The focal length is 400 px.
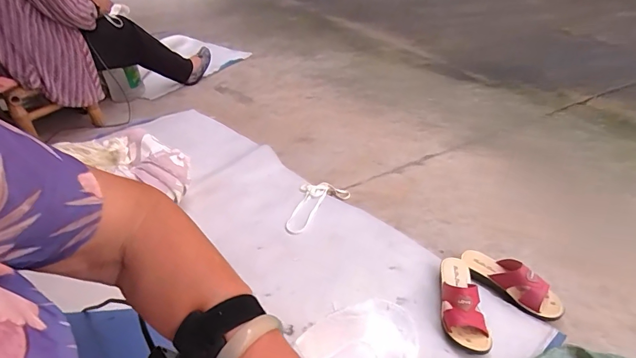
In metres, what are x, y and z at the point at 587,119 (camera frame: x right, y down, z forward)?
(1.066, -0.236, 1.595)

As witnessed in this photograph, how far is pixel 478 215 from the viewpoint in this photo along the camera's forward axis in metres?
1.14

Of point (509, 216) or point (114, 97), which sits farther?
point (114, 97)

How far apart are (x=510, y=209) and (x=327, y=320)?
0.82m

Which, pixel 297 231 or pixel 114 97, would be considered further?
pixel 114 97

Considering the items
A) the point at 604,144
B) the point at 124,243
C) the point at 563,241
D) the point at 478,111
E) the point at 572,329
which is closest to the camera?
the point at 124,243

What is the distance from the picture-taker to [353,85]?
1.93 meters

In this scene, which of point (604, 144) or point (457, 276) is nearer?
point (457, 276)

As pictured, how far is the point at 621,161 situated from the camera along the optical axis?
135.5 cm

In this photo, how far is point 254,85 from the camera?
1904 millimetres

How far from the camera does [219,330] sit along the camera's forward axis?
272 mm

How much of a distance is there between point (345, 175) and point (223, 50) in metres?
1.30

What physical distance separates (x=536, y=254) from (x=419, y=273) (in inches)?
12.23

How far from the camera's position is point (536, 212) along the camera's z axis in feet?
3.80

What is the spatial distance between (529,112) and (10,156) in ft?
5.92

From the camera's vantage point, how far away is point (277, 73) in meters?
1.95

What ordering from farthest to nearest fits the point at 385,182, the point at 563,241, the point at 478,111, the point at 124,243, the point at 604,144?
1. the point at 478,111
2. the point at 604,144
3. the point at 385,182
4. the point at 563,241
5. the point at 124,243

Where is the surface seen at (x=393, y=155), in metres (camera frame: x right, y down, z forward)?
(0.257, -0.080, 1.377)

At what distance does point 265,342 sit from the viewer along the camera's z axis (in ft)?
0.89

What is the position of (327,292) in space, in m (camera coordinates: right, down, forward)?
(0.022, 0.261, 0.930)

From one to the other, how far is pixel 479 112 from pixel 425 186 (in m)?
0.61

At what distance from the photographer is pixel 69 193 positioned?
10.06 inches

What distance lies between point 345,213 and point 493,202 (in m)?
0.45
